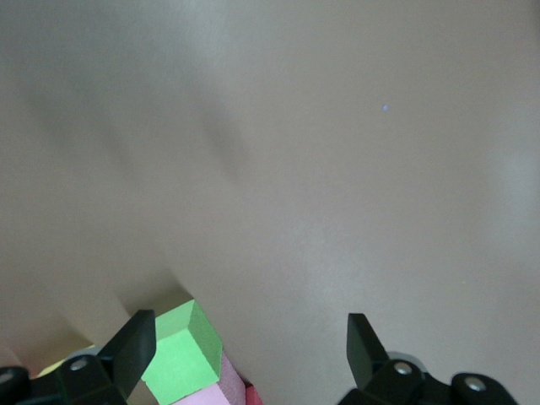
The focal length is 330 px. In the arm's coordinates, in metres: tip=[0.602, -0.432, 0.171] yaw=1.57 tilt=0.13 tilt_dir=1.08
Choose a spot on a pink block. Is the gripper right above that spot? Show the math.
Pink block: at (228, 391)
Where the gripper would land: (242, 241)
Offset right in the image ≈ -0.020 m
Offset up in the image ≈ -0.137 m
Image right, in the arm's axes = (cos(yaw), sin(yaw)) = (cos(1.57), sin(1.57)) = (0.001, 1.000)
Image up, in the arm's axes = (-sin(yaw), cos(yaw)) = (-1.000, 0.001)
Move = offset right × image right + offset up × image up = -0.020 × (0.001, 1.000) + (-0.137) × (-1.000, 0.001) = (0.137, -0.020) m
Goal = tip + move = (0.602, -0.432) + (0.137, -0.020) = (0.739, -0.452) m
Length of the move = √(0.137² + (-0.020)²) = 0.138 m
Lined up (within 0.02 m)? 0.138 ≥ 0.02, so no
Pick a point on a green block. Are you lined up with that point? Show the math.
Green block: at (184, 366)
Where the gripper would land: (242, 241)
Offset right in the image ≈ -0.056 m
Offset up in the image ≈ -0.095 m
Image right, in the arm's axes = (cos(yaw), sin(yaw)) = (cos(1.57), sin(1.57)) = (0.001, 1.000)
Image up, in the arm's axes = (-sin(yaw), cos(yaw)) = (-1.000, 0.001)
Move = offset right × image right + offset up × image up = -0.056 × (0.001, 1.000) + (-0.095) × (-1.000, 0.001) = (0.095, -0.056) m
Goal = tip + move = (0.602, -0.432) + (0.095, -0.056) = (0.697, -0.488) m
Length of the move = √(0.095² + (-0.056)²) = 0.110 m
Lined up (within 0.02 m)? 0.110 ≥ 0.02, so no
